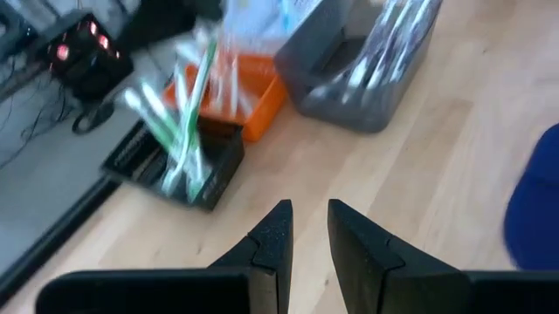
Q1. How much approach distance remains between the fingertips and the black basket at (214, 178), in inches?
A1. About 7.1 inches.

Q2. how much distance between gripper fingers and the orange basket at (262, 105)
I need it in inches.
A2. About 9.6 inches.

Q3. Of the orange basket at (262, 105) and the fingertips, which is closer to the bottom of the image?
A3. The fingertips.

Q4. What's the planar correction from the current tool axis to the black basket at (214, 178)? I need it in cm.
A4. Left 8.2 centimeters, down 6.6 centimeters.

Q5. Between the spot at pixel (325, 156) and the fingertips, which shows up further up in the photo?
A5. The spot at pixel (325, 156).

